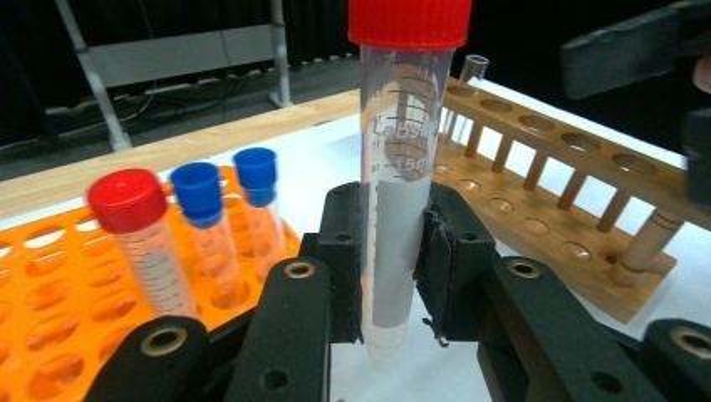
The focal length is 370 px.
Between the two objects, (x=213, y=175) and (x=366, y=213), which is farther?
(x=213, y=175)

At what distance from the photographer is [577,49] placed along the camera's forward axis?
0.156m

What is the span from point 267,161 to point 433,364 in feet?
0.455

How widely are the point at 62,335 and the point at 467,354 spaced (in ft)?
0.626

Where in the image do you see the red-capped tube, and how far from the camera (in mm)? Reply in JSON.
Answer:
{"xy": [401, 168], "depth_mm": 68}

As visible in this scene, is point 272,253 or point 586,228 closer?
point 272,253

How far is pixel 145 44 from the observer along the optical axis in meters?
1.371

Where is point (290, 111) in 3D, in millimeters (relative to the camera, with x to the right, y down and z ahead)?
(-83, -117, 468)

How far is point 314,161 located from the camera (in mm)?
344

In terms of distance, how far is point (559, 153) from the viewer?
0.696 feet

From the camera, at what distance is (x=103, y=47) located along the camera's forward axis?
1301 millimetres

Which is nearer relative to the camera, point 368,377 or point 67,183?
point 368,377

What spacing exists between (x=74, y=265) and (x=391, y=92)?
19.0 cm

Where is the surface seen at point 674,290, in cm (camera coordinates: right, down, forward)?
(21.1, 5.9, 23.8)

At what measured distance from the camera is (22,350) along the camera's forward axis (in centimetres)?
14.2

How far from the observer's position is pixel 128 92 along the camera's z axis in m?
1.816

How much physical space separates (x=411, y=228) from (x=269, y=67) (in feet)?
7.601

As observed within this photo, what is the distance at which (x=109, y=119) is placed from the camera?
55.19 inches
